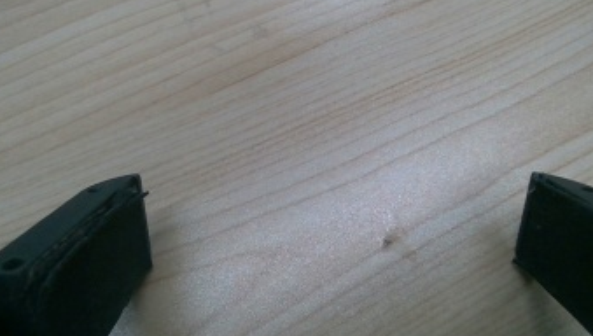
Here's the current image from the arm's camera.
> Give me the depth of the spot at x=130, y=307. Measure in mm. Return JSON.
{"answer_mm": 93}
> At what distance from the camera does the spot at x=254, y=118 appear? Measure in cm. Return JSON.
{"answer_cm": 11.7}
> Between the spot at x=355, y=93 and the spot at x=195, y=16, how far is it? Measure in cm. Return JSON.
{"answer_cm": 6.5}
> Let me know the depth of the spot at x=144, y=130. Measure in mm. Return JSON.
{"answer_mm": 115}
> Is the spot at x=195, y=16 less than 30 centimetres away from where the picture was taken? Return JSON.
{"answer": true}
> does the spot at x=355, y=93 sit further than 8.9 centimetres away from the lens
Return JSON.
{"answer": true}
